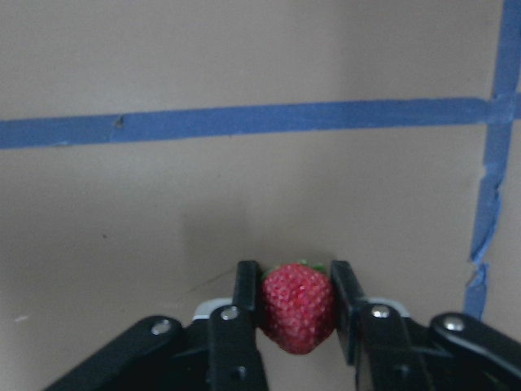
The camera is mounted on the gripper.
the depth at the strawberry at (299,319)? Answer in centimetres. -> 13 centimetres
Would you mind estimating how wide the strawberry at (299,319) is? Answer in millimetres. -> 25 millimetres
